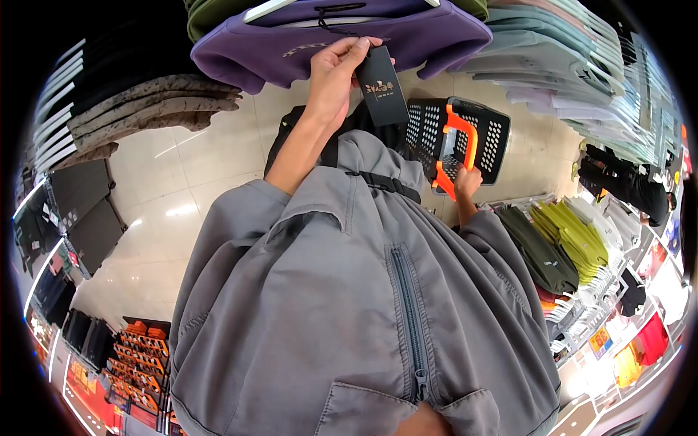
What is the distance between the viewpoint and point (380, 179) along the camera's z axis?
337 millimetres

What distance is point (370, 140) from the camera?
1.102 ft

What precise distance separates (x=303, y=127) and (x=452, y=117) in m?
0.589

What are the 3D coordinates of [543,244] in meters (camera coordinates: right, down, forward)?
(1.146, 0.142, 0.940)

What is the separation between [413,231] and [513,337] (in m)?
0.174

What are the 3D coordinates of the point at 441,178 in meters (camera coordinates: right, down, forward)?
(0.327, -0.142, 0.740)

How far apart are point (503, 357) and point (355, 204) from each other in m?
0.234

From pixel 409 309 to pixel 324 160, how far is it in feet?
0.758

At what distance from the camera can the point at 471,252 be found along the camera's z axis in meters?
0.278

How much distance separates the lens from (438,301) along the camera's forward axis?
17.8cm

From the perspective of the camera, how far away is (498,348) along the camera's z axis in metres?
0.154

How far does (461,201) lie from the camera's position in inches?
19.13

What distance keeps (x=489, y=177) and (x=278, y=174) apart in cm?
112.9

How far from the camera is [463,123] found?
0.544 meters

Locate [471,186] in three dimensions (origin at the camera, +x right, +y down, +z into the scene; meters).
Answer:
(0.323, -0.088, 0.529)

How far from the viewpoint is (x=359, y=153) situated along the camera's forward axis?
1.057 feet

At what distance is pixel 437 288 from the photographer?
185mm
